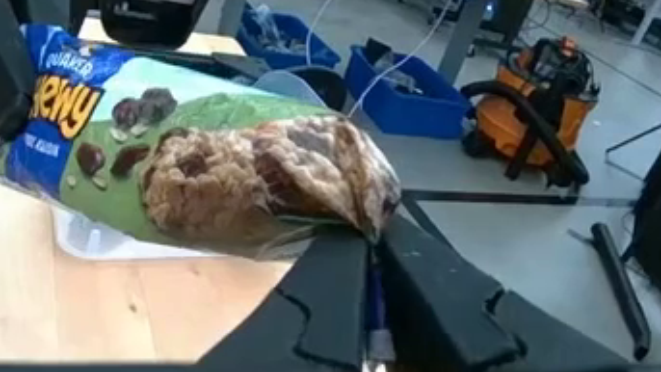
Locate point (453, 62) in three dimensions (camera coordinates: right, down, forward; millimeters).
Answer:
(605, -612, 3058)

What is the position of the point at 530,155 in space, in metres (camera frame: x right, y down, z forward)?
(0.855, -0.138, 2.702)

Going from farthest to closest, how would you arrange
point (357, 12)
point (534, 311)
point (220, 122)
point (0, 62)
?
point (357, 12), point (0, 62), point (220, 122), point (534, 311)

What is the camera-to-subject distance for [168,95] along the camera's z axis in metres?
0.124

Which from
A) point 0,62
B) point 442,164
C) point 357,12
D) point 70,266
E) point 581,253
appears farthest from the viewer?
point 357,12

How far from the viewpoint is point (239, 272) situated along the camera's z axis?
15.77 inches

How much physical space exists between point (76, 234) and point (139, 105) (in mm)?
273

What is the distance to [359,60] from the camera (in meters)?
2.836

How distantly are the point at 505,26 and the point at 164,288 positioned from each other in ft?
11.712

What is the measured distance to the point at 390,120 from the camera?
2.697 metres

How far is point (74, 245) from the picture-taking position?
1.201ft

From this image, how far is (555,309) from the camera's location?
2.009 metres

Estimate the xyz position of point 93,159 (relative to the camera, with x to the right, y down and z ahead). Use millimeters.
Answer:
(-49, -6, 126)

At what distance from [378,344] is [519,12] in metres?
3.779

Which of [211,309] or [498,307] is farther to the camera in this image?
[211,309]

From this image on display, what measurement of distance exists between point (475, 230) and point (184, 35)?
2096mm

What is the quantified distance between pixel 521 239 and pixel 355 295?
233.3 centimetres

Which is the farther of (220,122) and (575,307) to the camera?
(575,307)

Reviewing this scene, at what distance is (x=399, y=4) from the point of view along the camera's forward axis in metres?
4.117

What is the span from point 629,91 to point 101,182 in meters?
4.606

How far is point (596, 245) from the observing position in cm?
244.9

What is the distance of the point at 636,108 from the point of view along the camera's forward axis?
3.914 metres

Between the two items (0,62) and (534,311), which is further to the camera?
(0,62)
